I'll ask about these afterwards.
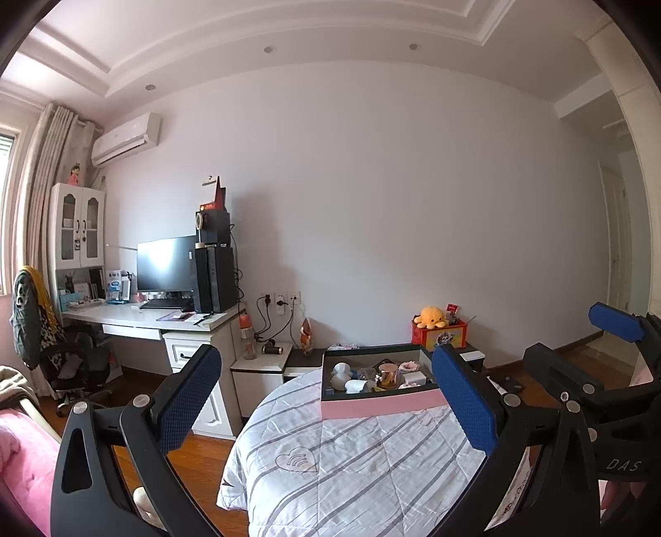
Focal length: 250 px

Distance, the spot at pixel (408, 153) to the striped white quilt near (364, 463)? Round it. 1.7m.
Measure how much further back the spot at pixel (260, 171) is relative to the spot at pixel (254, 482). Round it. 1.3m.
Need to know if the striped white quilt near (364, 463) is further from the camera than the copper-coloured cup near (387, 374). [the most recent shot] No.
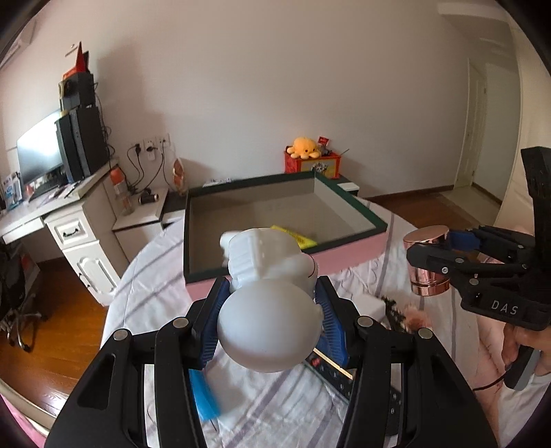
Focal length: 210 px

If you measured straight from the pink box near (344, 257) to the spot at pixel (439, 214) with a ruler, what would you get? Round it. 2.3m.
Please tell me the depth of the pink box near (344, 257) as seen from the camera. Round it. 0.3m.
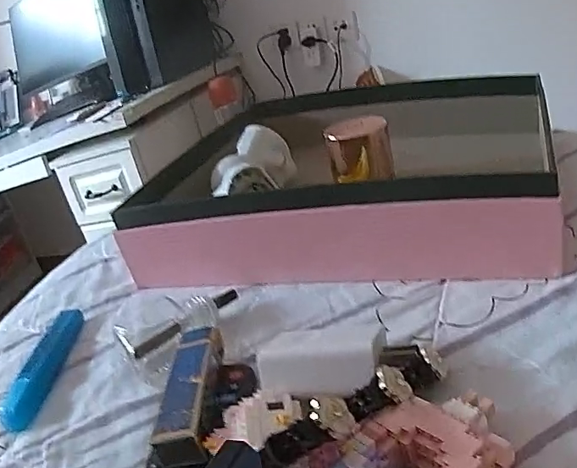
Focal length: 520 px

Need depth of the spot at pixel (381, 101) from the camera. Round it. 0.5m.
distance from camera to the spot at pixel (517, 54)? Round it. 1.2m.
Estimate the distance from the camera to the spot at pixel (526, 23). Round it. 1.2m.
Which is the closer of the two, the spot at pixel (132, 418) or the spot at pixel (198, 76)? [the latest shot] The spot at pixel (132, 418).
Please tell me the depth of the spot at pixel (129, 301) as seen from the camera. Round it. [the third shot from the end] 1.6m.
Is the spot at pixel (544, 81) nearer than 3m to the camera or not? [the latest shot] Yes.
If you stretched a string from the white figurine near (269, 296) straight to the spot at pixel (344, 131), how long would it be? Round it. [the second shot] 1.6m.
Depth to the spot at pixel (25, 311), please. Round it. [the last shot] 0.4m.
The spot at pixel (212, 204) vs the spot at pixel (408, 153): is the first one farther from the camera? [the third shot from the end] No.
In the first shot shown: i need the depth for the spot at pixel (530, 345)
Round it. 1.6m.
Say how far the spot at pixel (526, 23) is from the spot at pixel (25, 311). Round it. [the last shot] 1.3m.
